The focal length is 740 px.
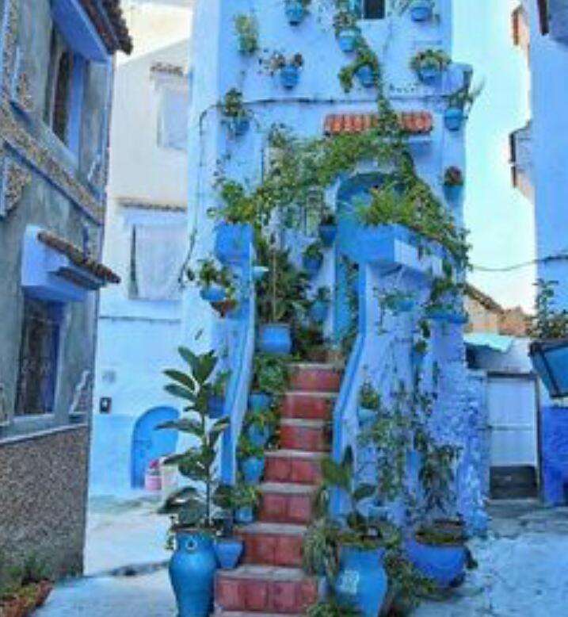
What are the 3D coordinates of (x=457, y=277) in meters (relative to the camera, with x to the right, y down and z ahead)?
(2.43, -0.43, 10.33)

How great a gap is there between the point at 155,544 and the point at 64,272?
5.47 metres

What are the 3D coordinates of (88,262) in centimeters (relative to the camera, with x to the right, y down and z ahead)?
(-220, -52, 830)

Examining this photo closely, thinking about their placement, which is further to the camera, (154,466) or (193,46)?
(154,466)

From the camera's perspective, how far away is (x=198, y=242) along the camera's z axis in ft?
36.9

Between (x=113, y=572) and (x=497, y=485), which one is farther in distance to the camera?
(x=497, y=485)

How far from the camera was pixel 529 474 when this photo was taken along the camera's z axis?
49.1 feet

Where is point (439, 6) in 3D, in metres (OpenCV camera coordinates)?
(2.40, -4.66, 11.41)

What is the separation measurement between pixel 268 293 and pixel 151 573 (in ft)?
13.0

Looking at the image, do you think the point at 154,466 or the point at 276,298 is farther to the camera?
the point at 154,466

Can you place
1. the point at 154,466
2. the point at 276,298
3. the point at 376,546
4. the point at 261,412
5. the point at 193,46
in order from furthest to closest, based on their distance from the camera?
the point at 154,466 → the point at 193,46 → the point at 276,298 → the point at 261,412 → the point at 376,546

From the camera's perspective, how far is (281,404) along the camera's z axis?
8188mm

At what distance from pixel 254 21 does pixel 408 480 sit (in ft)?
24.5

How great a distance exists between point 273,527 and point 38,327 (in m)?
3.62

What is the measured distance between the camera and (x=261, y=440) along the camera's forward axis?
298 inches

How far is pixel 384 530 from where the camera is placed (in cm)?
647

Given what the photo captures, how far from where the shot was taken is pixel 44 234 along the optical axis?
7.54 meters

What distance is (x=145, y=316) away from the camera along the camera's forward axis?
59.8 ft

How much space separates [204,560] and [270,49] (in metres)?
8.17

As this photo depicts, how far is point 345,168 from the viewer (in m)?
10.6

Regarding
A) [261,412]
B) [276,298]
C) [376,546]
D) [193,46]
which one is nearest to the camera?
[376,546]

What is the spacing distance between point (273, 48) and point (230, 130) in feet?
4.95

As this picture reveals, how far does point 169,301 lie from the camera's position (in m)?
18.4
